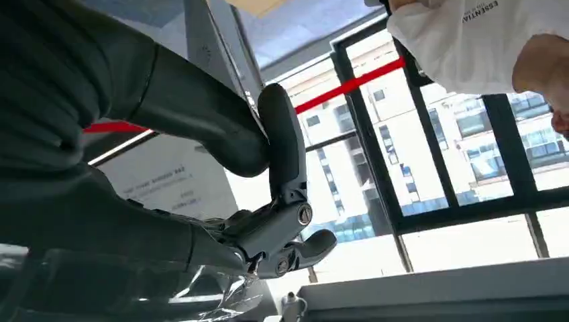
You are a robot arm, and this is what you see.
Query: How far off is the surface at (447, 18) from the surface at (546, 80)?
Result: approx. 0.9 ft
Query: Can you tell how far the surface at (189, 152) is from the camera?
Result: approx. 10.8 ft
Query: The surface at (158, 196) is how far from the surface at (189, 152)?
Result: approx. 2.6 ft
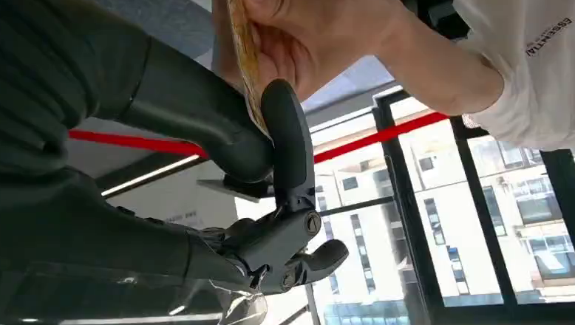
Query: How far off is the surface at (423, 216) from the surface at (515, 189)?
Result: approx. 2.7 ft
Query: Can you tell how far the surface at (420, 142) is from the camera?
Result: approx. 10.5 ft
Query: The surface at (420, 142) is how far from the surface at (408, 217)?
Result: approx. 2.5 ft
